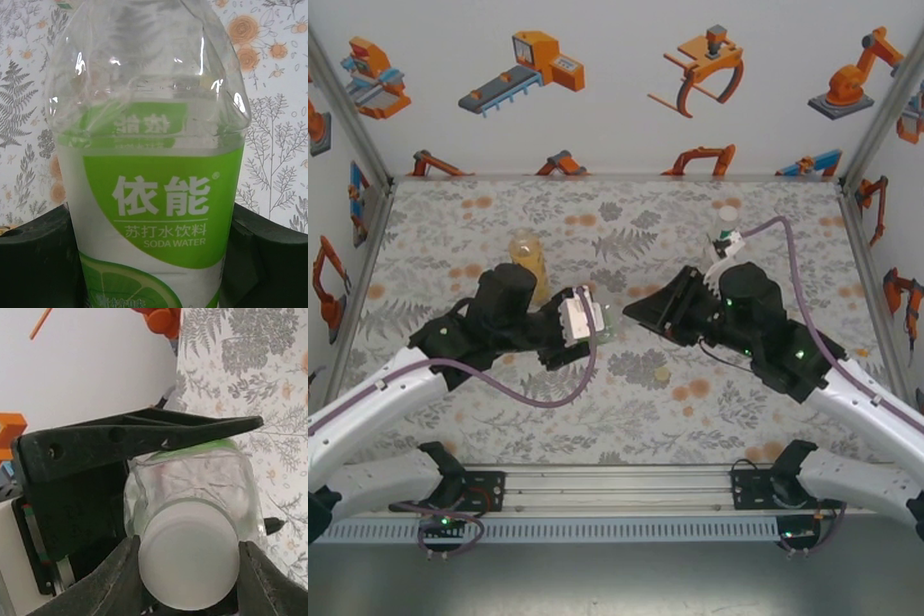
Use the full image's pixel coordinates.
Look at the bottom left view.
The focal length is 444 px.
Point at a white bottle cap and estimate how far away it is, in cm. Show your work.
Location: (189, 558)
Edge pixels: (189, 498), (189, 610)
Span in the image = 610 − 498 = 112 px
True span ≈ 3.5 cm
Depth = focal length × true span ÷ span in the image = 444 × 3.5 ÷ 112 = 13.9 cm
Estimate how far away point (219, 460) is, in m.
0.182
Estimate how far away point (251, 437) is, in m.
0.576
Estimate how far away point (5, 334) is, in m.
0.667
